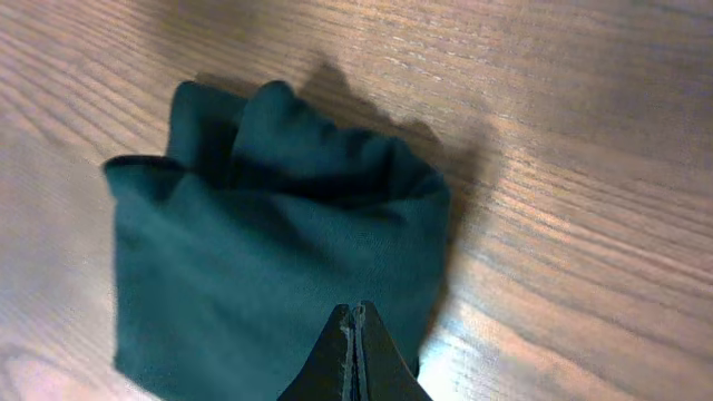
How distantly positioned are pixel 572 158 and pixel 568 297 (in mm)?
73

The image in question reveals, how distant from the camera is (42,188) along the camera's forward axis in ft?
1.01

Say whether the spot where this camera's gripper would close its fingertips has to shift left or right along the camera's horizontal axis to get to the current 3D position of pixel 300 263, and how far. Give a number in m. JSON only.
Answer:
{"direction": "left", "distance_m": 0.023}

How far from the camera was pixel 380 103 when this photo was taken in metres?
0.21

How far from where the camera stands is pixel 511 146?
0.631 ft

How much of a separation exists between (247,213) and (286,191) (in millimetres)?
30

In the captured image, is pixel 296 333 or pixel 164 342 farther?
pixel 164 342

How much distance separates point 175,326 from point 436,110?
7.47 inches

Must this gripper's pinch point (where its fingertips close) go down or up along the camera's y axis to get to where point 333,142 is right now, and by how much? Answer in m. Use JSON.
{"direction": "up", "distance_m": 0.065}

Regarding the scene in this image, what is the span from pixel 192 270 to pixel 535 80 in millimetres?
203

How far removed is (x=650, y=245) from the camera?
0.17 m

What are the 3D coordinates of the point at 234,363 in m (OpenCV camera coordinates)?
(-0.062, 0.086, 0.187)

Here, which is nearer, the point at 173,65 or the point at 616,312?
the point at 616,312

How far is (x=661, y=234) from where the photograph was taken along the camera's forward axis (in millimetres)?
174

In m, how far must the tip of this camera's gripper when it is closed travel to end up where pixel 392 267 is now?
0.07

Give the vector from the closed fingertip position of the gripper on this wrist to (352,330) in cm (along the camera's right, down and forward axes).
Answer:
(0.0, -0.7, -1.8)

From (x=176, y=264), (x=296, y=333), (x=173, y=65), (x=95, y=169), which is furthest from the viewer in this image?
(x=95, y=169)

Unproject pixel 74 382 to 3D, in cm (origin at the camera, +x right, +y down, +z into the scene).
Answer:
(-24.1, 15.9, 30.9)

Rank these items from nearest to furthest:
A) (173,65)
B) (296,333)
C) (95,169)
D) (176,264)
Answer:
(296,333)
(176,264)
(173,65)
(95,169)

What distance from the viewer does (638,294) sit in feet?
0.58

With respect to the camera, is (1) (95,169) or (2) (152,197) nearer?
(2) (152,197)

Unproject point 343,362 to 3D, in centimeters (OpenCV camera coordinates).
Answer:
(-0.2, 2.9, 6.4)

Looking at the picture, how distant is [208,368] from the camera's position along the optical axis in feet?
0.64

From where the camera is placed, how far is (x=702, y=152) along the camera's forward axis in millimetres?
167

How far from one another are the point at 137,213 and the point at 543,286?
0.717ft

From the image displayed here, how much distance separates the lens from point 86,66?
285 millimetres

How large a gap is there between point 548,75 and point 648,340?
0.465 ft
